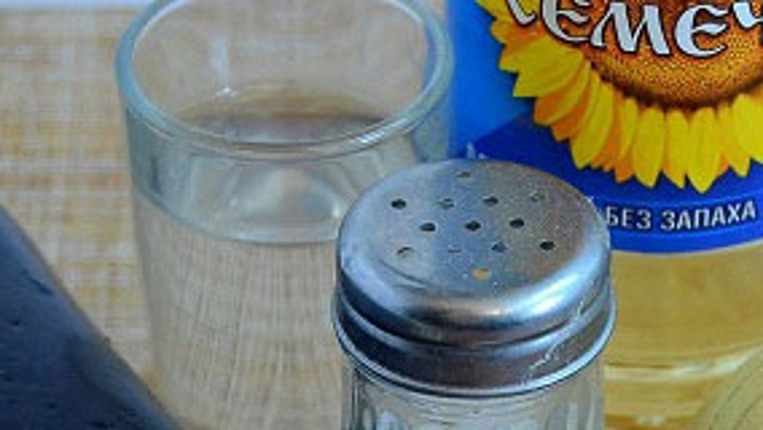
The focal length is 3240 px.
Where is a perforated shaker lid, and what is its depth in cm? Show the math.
Position in the image: (474, 278)
Edges: (339, 275), (608, 283)
Size in pixels = √((608 − 339)² + (283 − 275)²) = 269 px
True size ≈ 4.0 cm
Distance = focal length × true size ÷ size in pixels = 3240 × 4.0 ÷ 269 = 48.2 cm
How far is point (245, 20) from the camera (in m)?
0.59
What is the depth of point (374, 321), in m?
0.49
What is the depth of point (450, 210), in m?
0.50
